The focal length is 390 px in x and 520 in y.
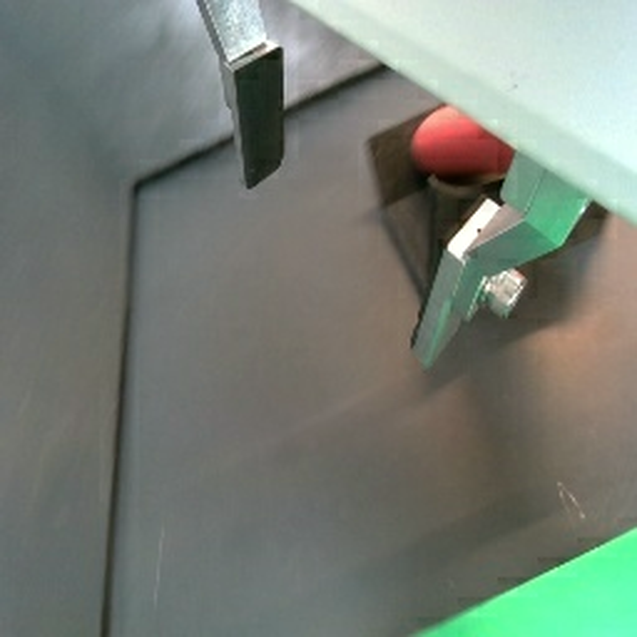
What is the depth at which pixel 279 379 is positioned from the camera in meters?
0.247

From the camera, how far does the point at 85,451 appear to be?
0.750ft

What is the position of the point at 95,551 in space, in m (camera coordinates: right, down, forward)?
(-0.115, 0.092, 0.207)

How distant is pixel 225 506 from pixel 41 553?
0.090 meters

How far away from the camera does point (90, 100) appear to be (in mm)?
376

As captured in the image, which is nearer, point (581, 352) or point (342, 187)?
point (581, 352)

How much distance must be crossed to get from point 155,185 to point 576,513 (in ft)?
1.265

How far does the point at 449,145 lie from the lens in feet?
0.754

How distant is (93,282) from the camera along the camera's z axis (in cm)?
29.4

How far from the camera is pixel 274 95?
141 mm

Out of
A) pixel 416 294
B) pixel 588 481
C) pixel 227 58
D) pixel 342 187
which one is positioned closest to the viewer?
pixel 227 58

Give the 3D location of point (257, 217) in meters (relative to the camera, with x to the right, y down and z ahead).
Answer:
(-0.045, -0.065, 0.327)

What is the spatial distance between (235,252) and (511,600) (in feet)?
0.823

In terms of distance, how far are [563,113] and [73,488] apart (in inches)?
9.82

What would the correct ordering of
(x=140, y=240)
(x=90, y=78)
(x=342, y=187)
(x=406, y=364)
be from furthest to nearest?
1. (x=90, y=78)
2. (x=140, y=240)
3. (x=342, y=187)
4. (x=406, y=364)

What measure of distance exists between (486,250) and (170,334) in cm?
23.9

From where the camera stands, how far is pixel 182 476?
0.754 ft

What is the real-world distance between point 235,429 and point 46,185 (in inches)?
8.92

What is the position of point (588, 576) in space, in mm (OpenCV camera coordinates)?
(90, 62, 125)

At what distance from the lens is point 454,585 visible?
0.174 meters

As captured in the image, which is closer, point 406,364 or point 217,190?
point 406,364

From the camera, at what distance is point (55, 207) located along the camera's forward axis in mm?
307

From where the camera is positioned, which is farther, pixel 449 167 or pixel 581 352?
pixel 449 167
